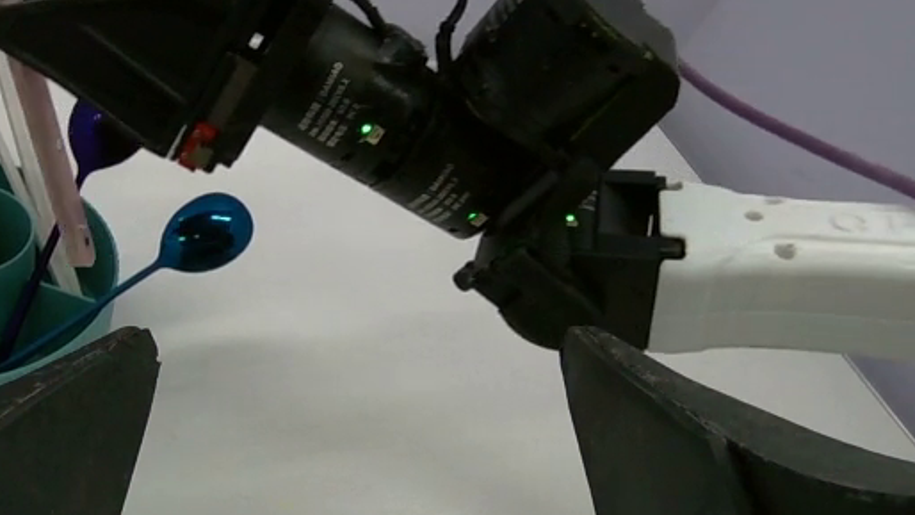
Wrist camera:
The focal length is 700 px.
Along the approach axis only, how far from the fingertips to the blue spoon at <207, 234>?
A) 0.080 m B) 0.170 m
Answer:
B
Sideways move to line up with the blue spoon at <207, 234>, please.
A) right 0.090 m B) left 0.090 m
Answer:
B
